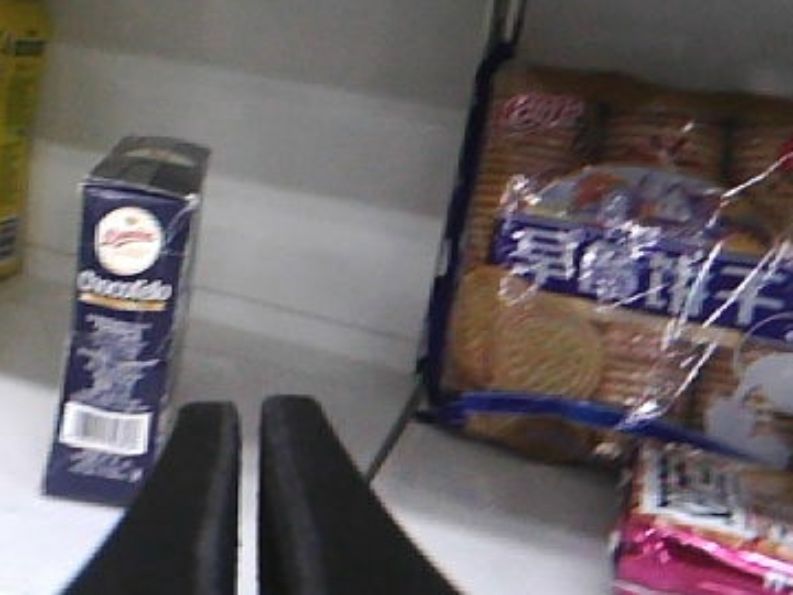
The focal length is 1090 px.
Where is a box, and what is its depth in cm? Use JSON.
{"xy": [139, 232], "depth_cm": 38.3}
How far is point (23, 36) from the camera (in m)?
0.639
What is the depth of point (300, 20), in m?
0.633
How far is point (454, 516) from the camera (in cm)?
43.6
